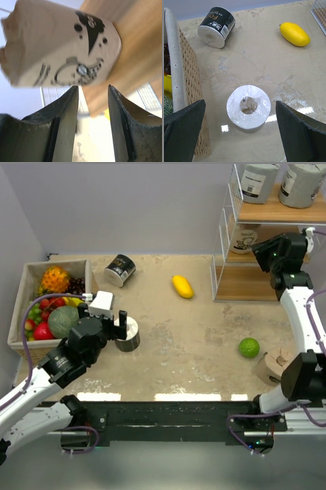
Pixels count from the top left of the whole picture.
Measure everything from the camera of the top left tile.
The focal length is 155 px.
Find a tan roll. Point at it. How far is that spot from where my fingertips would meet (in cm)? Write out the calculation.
Where the fingertips would meet: at (92, 88), depth ~ 14.9 cm
Tan roll: at (59, 51), depth ~ 14.4 cm
Forward = object depth - fingertip depth = 14.4 - 14.9 = -0.5 cm
Right of the fingertips ~ -3.0 cm
Down from the fingertips ~ -3.5 cm
Straight-line distance = sqrt(forward**2 + right**2 + down**2) = sqrt((-0.5)**2 + (-3.0)**2 + (-3.5)**2) = 4.6 cm
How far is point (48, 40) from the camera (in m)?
0.135
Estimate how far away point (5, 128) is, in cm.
3.4
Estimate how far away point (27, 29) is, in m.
0.125
